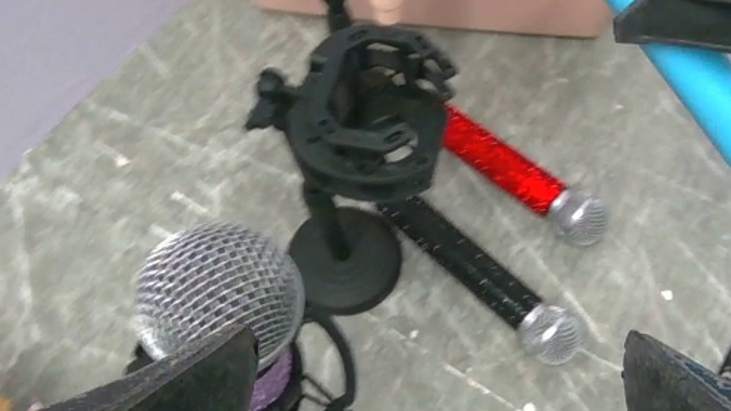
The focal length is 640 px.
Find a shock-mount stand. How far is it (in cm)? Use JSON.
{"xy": [328, 117], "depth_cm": 34.1}
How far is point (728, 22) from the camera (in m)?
0.306
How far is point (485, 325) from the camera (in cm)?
60.0
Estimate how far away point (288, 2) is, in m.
0.711
